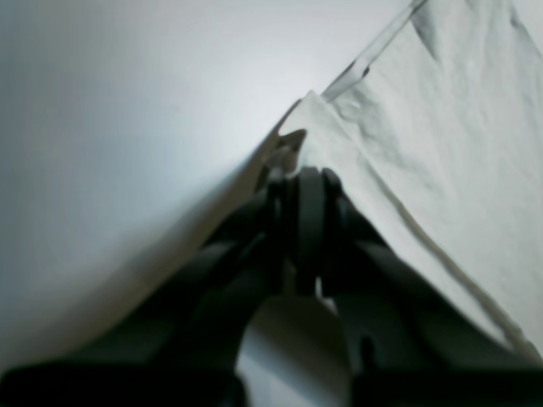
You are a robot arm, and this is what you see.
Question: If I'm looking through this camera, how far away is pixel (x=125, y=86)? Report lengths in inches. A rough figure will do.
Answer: around 7 inches

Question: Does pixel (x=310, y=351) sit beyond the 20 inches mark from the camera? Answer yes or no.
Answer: no

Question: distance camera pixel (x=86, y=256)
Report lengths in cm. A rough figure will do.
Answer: around 16 centimeters

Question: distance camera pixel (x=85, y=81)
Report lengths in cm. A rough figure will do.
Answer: around 16 centimeters

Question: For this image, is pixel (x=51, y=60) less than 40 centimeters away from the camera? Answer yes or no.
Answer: yes

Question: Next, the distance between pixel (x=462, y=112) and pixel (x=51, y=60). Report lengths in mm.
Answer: around 275 millimeters

